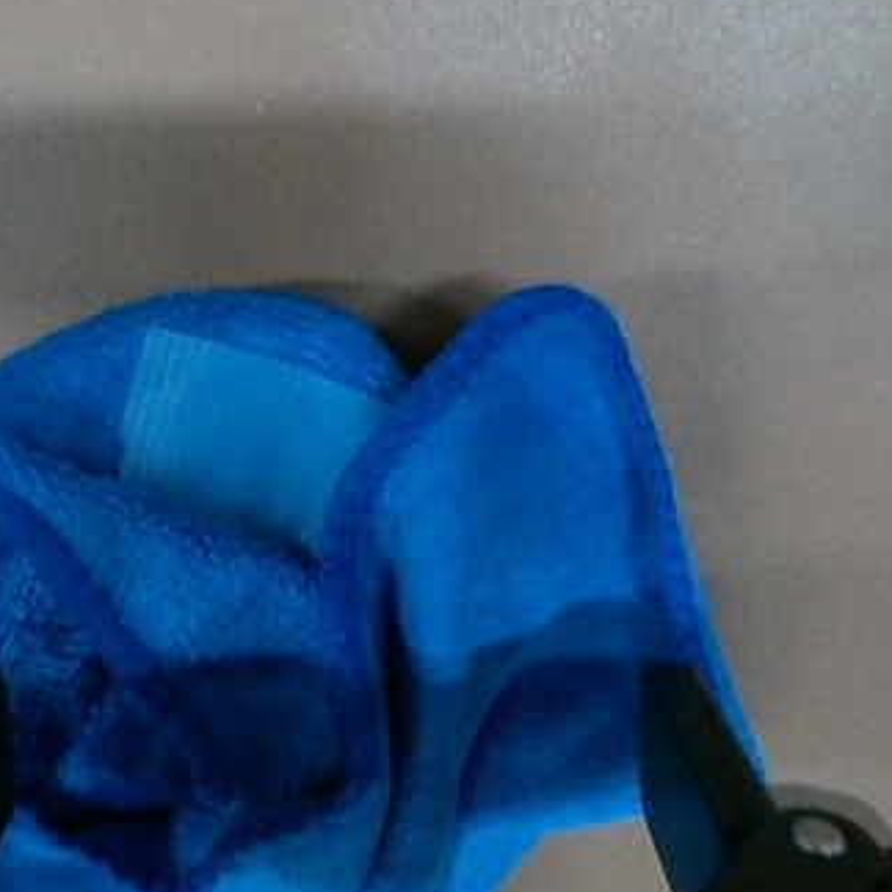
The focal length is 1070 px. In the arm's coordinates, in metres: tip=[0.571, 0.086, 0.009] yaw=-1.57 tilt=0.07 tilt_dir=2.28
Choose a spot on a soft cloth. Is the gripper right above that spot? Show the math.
Soft cloth: at (307, 595)
Going straight down, the gripper lands at: (325, 686)
Offset right in the image ≈ 0.000 m
Offset up in the image ≈ 0.024 m
Image right, in the arm's axes = (cos(yaw), sin(yaw)) = (cos(-1.57), sin(-1.57)) = (0.001, -1.000)
Image up, in the arm's axes = (-sin(yaw), cos(yaw)) = (1.000, 0.001)
Move = offset right × image right + offset up × image up = 0.000 × (0.001, -1.000) + 0.024 × (1.000, 0.001) = (0.024, 0.000) m
Target = tip + move = (0.571, 0.086) + (0.024, 0.000) = (0.595, 0.086) m
Distance to move = √(0.024² + 0.000²) = 0.024 m
Lined up (within 0.02 m)? 0.024 ≥ 0.02, so no
